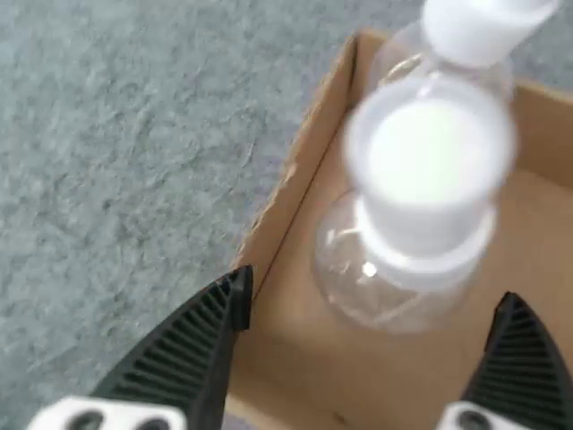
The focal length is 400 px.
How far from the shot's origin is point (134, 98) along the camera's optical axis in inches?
9.57

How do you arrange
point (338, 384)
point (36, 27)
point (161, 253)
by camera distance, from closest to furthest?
point (338, 384), point (161, 253), point (36, 27)

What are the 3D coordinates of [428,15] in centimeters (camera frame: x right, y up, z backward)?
(3.6, 5.4, -10.9)

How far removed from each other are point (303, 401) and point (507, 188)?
151 millimetres

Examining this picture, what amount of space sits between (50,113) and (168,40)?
0.277 feet

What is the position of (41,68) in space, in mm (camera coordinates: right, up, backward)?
(-158, 92, -253)

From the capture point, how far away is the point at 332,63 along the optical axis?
252mm

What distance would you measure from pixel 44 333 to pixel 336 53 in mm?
224

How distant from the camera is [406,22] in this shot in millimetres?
263

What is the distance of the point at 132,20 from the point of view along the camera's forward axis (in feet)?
0.875

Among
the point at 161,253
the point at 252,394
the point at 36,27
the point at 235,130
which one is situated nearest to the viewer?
the point at 252,394

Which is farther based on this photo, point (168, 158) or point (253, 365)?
point (168, 158)

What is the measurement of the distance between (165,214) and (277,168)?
0.066 m

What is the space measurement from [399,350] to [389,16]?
20.9 cm

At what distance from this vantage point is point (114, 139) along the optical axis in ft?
0.763

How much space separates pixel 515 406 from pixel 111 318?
17.6 cm

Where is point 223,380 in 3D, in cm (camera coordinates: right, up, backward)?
(-1.8, -4.1, -10.2)

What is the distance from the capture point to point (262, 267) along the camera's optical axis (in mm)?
189

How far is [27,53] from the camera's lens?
0.843ft

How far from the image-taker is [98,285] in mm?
202

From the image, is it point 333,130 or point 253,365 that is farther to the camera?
point 333,130

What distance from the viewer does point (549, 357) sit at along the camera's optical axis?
3.59 inches

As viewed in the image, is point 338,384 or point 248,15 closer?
point 338,384
